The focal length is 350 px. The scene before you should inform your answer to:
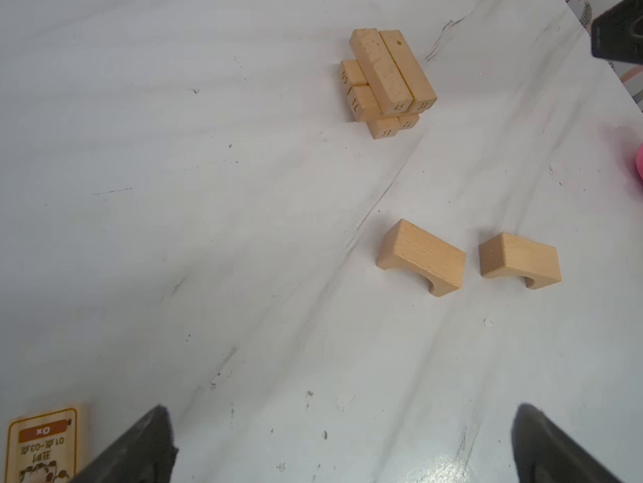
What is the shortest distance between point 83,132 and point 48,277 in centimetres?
9.5

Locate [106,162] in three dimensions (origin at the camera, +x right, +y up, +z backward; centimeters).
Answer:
(-14.4, 5.1, -24.4)

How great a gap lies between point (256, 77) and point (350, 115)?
88 mm

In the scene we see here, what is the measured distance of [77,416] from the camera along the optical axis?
184 millimetres

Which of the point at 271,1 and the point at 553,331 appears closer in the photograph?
the point at 553,331

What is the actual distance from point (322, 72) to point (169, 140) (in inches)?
6.03

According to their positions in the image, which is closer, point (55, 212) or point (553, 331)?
point (55, 212)

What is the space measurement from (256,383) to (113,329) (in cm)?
8.8

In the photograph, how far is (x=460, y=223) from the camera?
1.027 ft

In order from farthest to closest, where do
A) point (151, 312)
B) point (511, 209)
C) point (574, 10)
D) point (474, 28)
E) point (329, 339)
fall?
point (574, 10) → point (474, 28) → point (511, 209) → point (329, 339) → point (151, 312)

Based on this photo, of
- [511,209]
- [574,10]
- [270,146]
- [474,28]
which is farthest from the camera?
[574,10]

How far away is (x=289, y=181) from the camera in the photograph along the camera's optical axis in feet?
0.914

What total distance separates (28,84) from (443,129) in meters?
0.341

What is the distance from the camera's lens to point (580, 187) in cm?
38.1

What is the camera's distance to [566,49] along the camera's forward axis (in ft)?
1.578

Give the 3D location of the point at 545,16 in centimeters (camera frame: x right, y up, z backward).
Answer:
(34.2, 32.0, -49.6)

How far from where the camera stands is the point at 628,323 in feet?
1.082

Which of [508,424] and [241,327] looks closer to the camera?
[241,327]

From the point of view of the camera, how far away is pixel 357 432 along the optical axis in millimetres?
229

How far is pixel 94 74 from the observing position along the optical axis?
10.37 inches

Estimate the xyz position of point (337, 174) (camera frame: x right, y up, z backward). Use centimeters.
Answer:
(1.5, 5.4, -29.3)

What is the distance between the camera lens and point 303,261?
0.259m

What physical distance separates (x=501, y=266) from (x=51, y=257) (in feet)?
1.027
